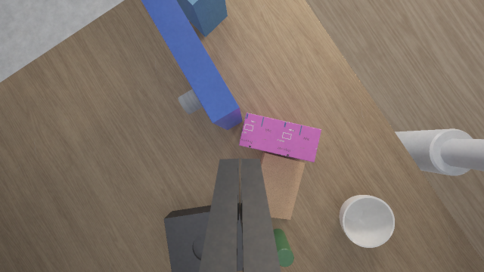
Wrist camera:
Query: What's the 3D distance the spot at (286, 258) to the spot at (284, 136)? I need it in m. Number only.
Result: 0.202
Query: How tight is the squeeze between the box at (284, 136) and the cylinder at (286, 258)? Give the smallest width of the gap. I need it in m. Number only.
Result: 0.149
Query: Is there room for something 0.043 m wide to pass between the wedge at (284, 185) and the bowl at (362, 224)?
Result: Yes.
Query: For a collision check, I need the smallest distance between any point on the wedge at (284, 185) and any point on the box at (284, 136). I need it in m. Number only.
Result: 0.005
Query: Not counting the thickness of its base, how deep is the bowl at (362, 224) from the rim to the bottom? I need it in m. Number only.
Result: 0.046
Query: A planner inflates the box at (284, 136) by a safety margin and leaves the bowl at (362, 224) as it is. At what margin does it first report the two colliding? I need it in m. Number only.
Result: 0.104
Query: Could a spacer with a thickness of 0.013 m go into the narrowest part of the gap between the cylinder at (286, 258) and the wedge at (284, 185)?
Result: Yes.
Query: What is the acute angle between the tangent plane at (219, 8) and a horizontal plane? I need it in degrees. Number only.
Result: 90
